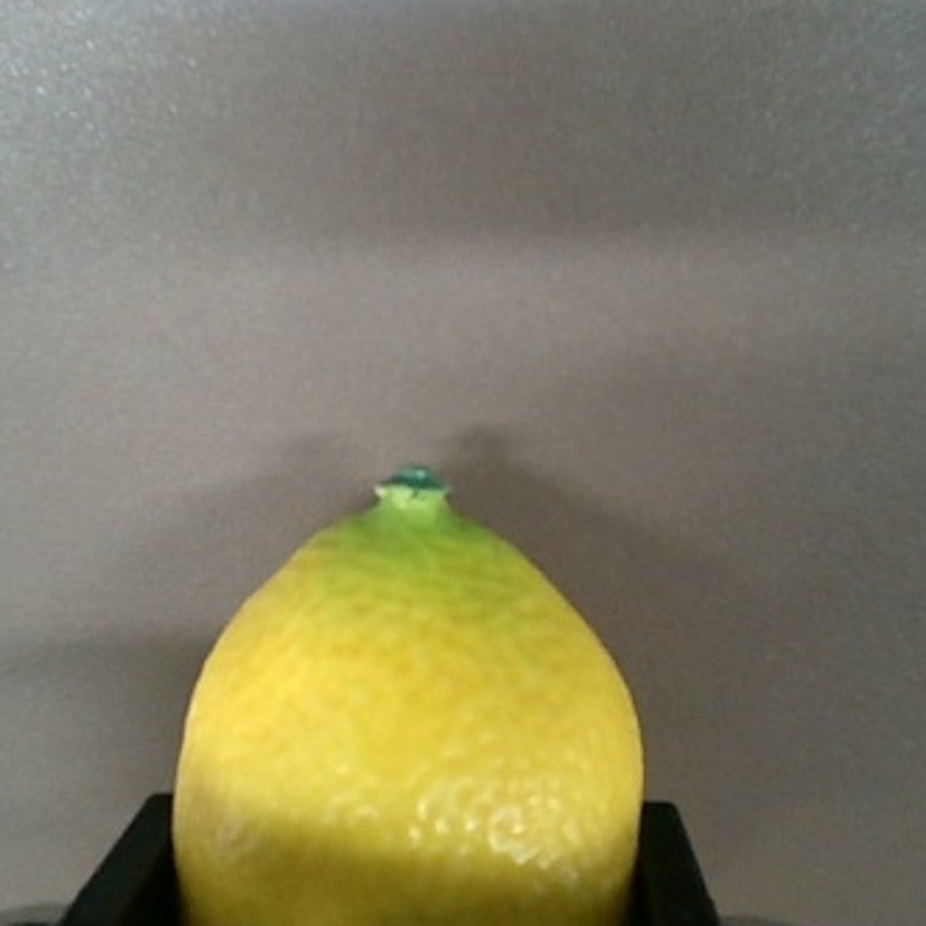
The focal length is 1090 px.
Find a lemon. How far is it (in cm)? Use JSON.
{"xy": [409, 765], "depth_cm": 12.0}
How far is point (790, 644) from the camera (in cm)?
17.2
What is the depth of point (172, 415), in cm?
15.6
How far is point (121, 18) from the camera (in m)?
0.138
